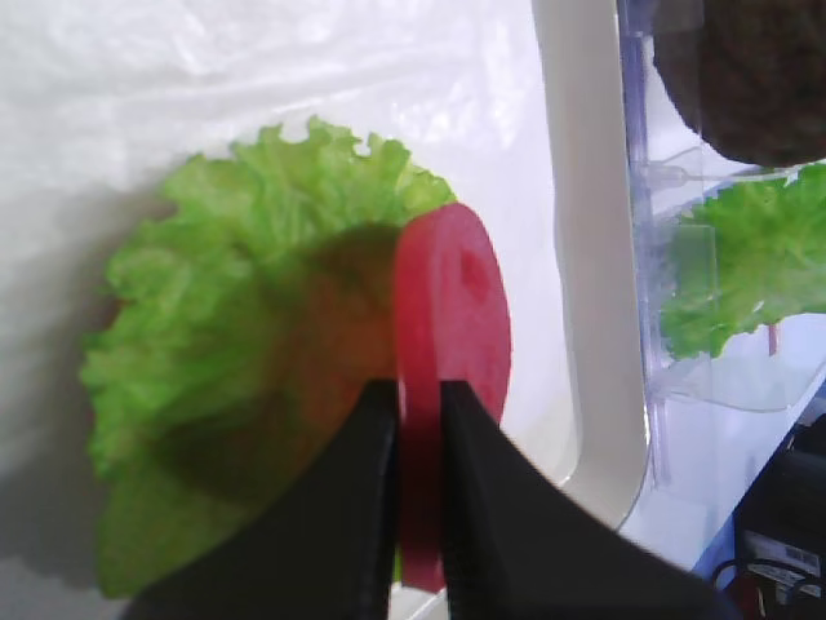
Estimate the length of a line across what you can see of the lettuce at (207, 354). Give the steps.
Real size ≈ 9.1 cm
Endpoints: (98, 473), (401, 144)
Size in pixels = √((401 − 98)² + (473 − 144)²) = 447 px
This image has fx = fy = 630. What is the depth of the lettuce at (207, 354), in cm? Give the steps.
Distance from the camera = focal length × real size / size in pixels = 630 × 9.1 / 447 = 12.8 cm
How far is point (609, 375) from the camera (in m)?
0.259
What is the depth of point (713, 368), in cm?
33.0
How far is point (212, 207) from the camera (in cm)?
11.8
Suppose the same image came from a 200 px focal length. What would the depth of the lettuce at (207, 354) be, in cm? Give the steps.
Distance from the camera = focal length × real size / size in pixels = 200 × 9.1 / 447 = 4.1 cm
